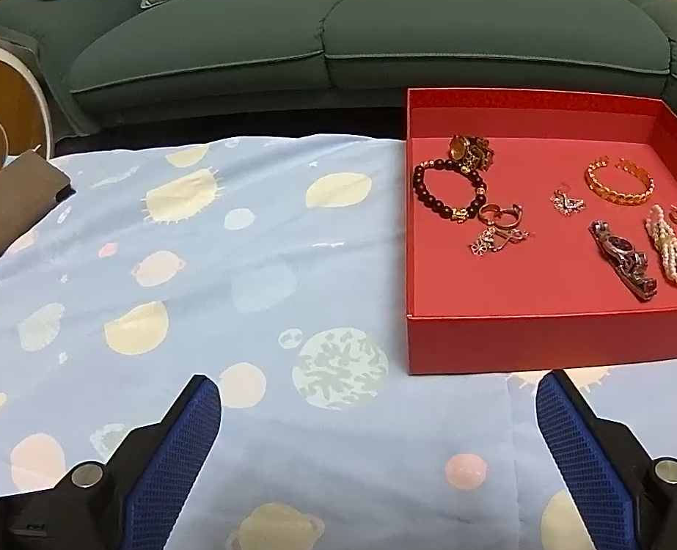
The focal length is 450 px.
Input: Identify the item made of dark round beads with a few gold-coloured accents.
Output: A beaded bracelet
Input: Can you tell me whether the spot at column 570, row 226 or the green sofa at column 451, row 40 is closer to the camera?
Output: In the depth comparison of the spot at column 570, row 226 and the green sofa at column 451, row 40, the closer one is the spot at column 570, row 226.
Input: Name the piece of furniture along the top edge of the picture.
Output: A sofa
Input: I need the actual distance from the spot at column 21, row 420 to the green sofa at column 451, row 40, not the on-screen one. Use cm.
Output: Taking depth into account, the spot at column 21, row 420 and the green sofa at column 451, row 40 are 83.8 cm apart.
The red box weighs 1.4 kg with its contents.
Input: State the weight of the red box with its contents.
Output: 1.4 kg
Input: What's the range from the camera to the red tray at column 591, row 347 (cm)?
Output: The red tray at column 591, row 347 lies at roughly 19.8 cm from the camera.
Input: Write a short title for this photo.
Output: Jewelry in a Red Box
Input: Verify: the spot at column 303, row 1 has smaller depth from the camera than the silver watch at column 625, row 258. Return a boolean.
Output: false
